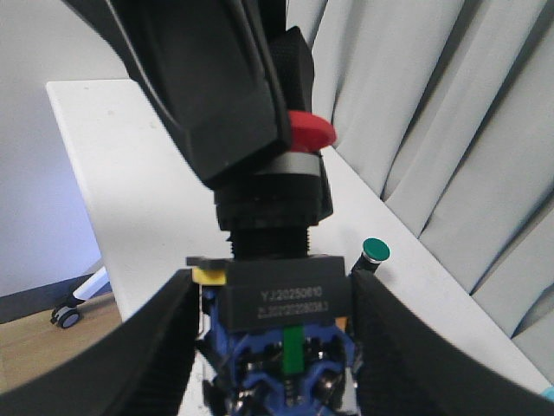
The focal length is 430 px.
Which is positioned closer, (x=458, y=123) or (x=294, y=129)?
(x=294, y=129)

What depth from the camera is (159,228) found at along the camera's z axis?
0.61 metres

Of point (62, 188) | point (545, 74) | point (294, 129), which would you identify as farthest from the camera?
point (62, 188)

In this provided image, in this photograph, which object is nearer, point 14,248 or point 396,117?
point 396,117

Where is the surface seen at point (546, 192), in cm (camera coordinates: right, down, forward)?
(32.7, -0.6, 51.5)

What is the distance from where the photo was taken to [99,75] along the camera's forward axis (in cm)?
83.4

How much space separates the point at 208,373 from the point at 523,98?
0.57m

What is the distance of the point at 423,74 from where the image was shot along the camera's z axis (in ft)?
2.06

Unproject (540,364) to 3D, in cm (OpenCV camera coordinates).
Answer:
(35.8, 22.3, 57.6)

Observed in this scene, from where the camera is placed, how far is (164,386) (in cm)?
6.3

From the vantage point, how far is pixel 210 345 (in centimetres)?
7.6

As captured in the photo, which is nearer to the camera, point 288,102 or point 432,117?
point 288,102

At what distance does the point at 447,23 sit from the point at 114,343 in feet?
2.02

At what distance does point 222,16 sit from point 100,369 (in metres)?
0.08

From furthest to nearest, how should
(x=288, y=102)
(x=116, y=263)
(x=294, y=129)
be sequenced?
(x=116, y=263) → (x=288, y=102) → (x=294, y=129)

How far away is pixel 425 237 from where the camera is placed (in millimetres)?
710

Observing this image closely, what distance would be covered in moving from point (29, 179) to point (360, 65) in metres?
0.71

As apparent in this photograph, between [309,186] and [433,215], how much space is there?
629mm

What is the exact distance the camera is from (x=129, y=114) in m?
0.79

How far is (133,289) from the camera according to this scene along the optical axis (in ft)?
1.75

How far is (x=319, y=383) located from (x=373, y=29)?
71.9 centimetres

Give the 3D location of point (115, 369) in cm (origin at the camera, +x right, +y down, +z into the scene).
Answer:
(-2.9, 3.1, 7.7)

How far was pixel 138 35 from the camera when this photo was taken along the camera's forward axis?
0.10 metres
